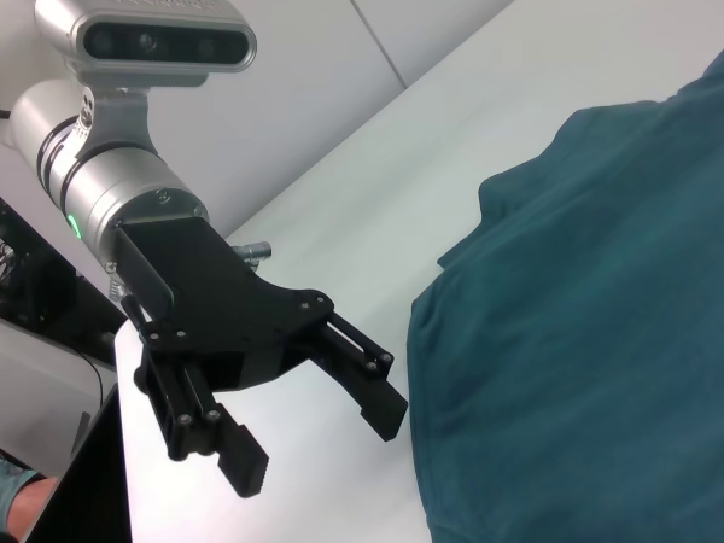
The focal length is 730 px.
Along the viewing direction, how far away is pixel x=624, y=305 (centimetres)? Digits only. 36.0
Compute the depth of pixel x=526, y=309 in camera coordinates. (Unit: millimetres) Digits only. 399
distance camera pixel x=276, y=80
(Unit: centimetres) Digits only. 79.2
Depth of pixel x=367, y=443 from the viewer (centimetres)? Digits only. 40.3
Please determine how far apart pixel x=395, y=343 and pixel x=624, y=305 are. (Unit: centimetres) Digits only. 14.8
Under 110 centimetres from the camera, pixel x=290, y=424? yep
